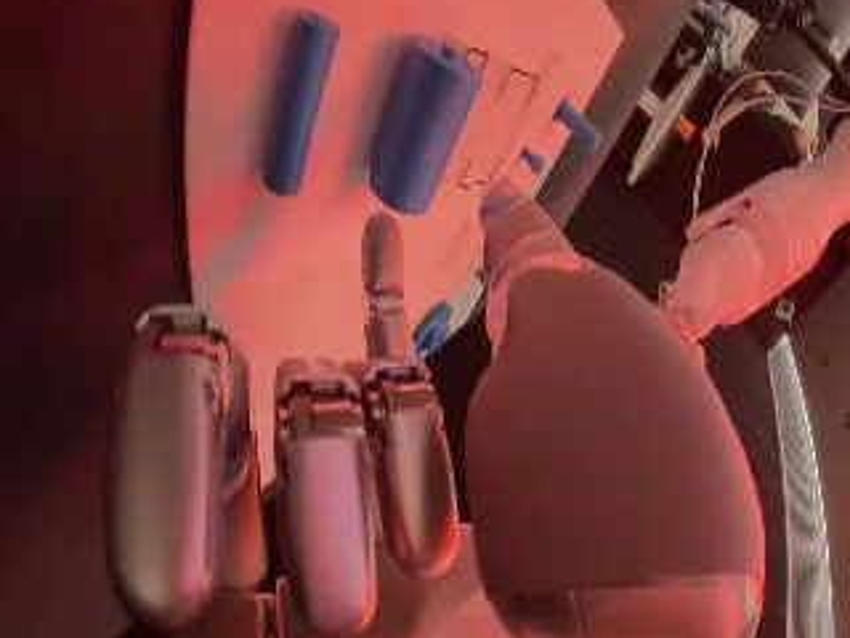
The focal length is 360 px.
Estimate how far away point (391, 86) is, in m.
0.144
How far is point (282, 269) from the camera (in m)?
0.159
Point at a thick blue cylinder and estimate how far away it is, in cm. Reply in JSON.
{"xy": [421, 126], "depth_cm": 13.9}
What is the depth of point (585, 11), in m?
0.229
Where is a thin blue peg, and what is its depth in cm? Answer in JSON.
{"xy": [301, 105], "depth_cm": 9.9}
